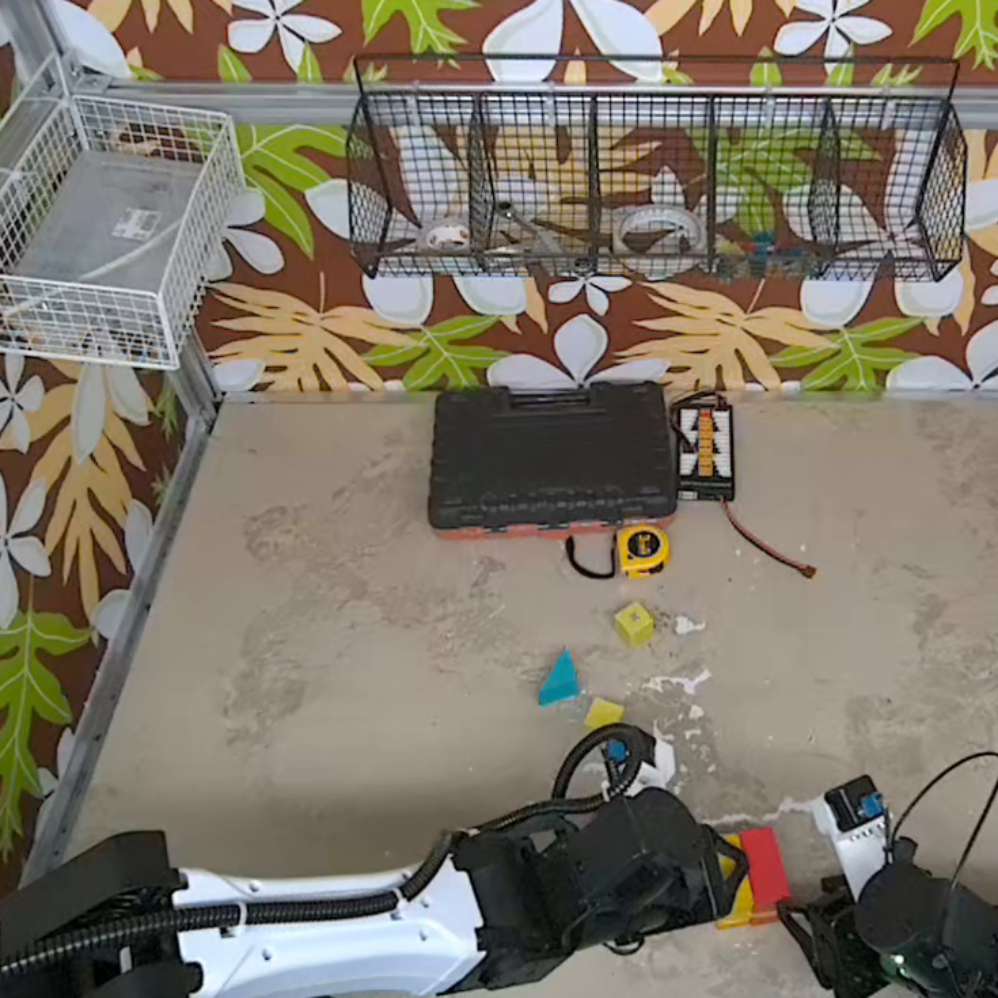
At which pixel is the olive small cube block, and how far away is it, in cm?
(636, 623), 99.5 cm
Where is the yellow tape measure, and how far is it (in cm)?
(644, 547), 105.9 cm
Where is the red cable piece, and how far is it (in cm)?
(752, 542), 109.3 cm
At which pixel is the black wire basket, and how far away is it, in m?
(599, 164), 0.983 m
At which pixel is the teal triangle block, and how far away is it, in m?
(562, 682), 0.981 m
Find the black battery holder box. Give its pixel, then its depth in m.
(705, 433), 1.178 m
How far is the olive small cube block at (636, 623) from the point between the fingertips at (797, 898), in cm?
30.3
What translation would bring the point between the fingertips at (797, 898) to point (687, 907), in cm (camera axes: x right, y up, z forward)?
-9.5, 3.3, -9.8
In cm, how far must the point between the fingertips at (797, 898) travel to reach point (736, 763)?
15.1
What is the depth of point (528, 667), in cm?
99.3
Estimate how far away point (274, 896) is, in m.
0.50
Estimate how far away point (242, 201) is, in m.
1.04
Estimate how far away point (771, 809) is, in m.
0.91
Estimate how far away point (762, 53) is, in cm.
92.6
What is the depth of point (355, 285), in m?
1.14
